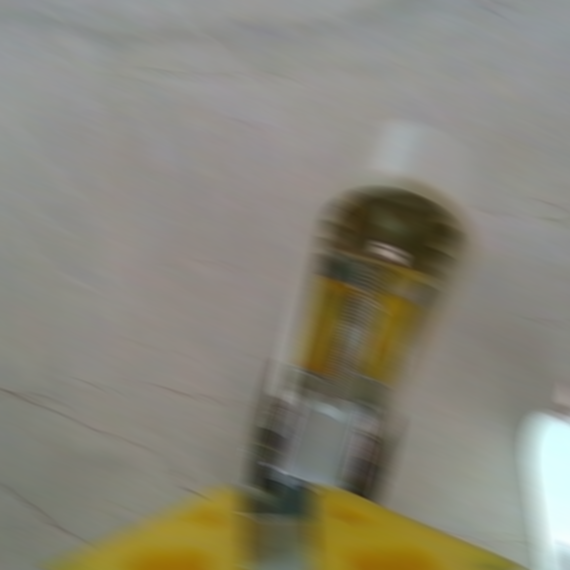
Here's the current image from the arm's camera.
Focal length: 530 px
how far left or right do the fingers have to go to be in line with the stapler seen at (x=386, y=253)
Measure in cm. Right by 1.6 centimetres
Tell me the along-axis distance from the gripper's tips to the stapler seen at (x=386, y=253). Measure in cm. 0.6 centimetres
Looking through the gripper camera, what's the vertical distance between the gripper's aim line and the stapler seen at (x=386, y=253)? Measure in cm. Up by 4.7 centimetres
